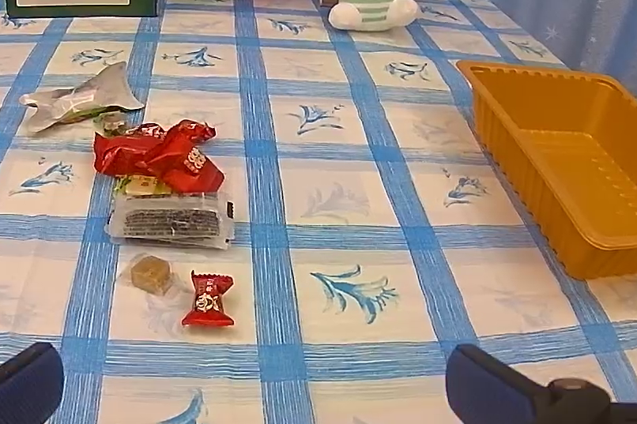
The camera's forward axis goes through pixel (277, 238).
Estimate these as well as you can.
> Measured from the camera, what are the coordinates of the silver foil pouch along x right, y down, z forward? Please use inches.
(-6.3, -3.9, 20.5)
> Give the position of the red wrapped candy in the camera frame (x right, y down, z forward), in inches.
(-1.1, 2.3, 13.8)
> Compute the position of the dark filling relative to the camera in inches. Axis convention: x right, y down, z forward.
(-2.2, 0.5, 15.7)
